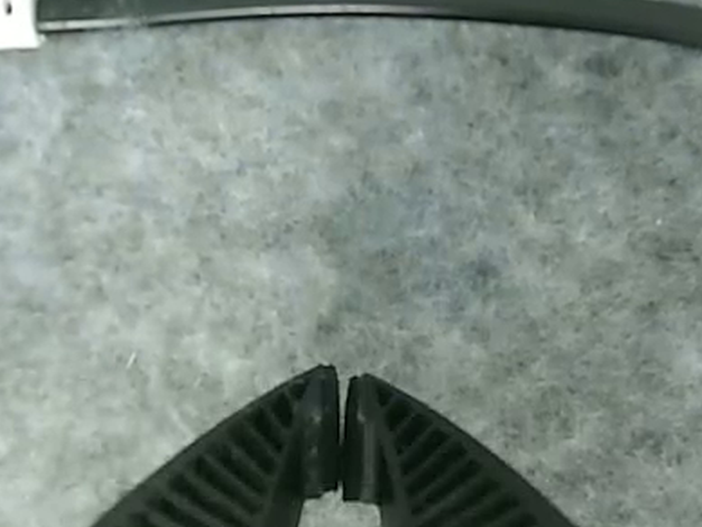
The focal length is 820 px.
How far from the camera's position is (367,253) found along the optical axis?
128 millimetres

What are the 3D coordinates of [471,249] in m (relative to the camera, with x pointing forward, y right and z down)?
(0.127, 0.019, -0.002)

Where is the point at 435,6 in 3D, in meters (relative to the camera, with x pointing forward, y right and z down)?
(0.117, 0.012, -0.037)

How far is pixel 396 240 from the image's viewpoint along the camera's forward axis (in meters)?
0.127

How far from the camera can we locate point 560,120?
12.2 centimetres

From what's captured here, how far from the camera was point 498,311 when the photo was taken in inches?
5.06

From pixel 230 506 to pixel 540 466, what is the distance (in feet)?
0.191

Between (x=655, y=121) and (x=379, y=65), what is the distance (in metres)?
0.042

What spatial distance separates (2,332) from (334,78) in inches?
2.62

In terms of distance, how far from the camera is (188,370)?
0.133 m

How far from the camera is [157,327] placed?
13.2 cm

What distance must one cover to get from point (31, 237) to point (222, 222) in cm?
3.0

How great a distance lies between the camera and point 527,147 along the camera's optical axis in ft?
0.404

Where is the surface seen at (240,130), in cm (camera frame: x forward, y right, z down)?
(12.5, -1.7, -2.0)

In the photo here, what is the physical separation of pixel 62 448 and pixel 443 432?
66 mm

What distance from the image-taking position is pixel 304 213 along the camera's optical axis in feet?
0.416

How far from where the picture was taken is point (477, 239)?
0.414ft
